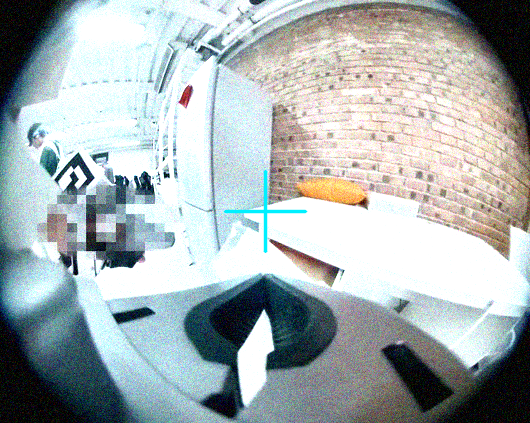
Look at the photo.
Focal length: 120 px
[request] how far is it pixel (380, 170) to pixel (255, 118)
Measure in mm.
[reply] Approximately 832 millimeters
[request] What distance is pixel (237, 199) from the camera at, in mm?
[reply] Approximately 773 millimeters
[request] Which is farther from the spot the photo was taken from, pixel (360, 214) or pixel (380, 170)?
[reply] Pixel (380, 170)
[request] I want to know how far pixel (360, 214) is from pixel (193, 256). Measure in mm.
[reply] Approximately 1348 millimeters
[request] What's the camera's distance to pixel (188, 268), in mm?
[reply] Approximately 1149 millimeters
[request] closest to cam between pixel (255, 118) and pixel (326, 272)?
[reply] Pixel (326, 272)
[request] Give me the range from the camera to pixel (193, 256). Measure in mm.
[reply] Approximately 1080 millimeters
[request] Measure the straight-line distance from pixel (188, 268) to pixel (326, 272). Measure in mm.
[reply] Approximately 1348 millimeters
